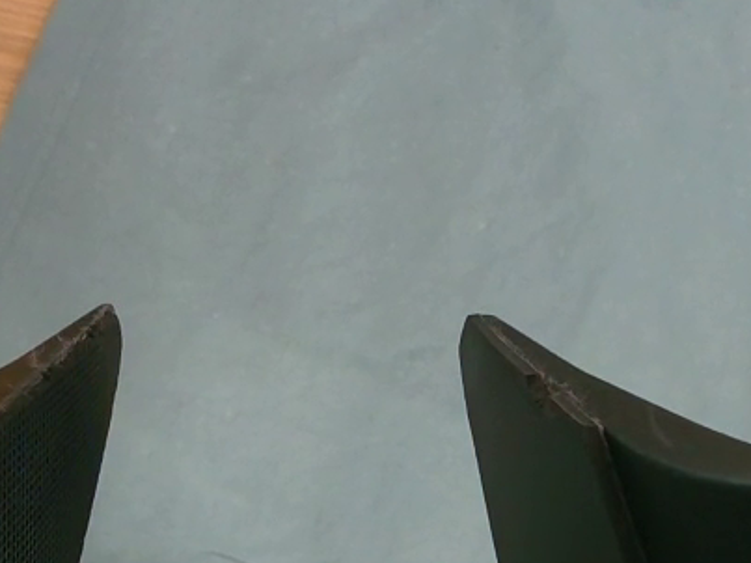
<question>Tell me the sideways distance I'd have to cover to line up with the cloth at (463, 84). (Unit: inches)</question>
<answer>right: 2.9</answer>
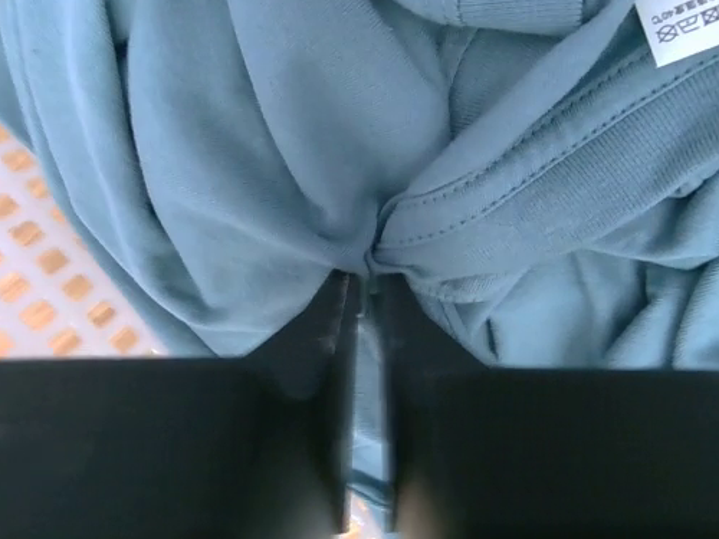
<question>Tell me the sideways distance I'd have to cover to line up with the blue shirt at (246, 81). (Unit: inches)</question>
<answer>left: 1.0</answer>
